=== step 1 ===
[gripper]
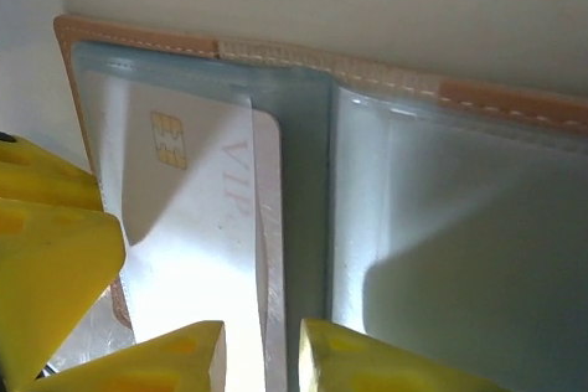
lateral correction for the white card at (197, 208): Left.
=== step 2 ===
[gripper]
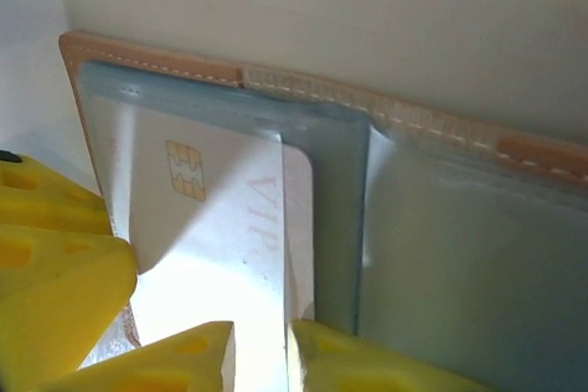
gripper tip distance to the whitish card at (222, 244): 21 millimeters.
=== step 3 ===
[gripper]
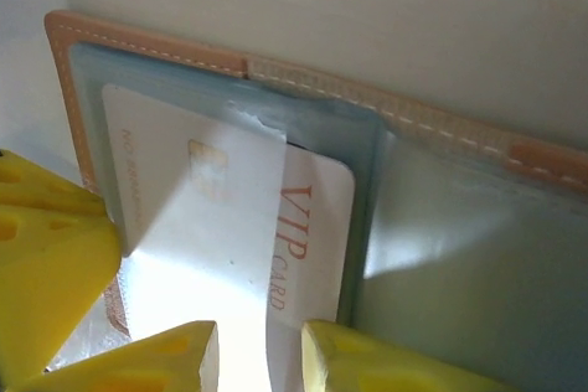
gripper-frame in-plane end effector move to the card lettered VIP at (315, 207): Right by 8 millimeters; up by 31 millimeters.
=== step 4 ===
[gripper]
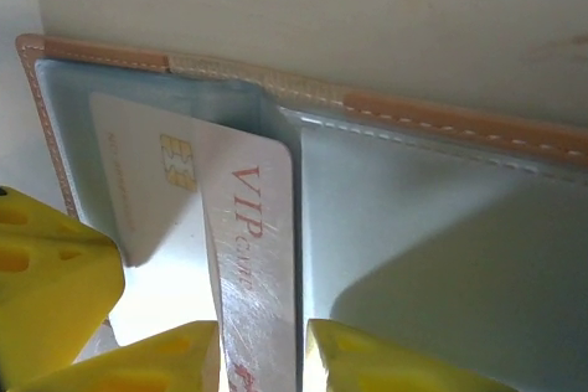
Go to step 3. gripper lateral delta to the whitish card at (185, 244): Left by 17 millimeters.
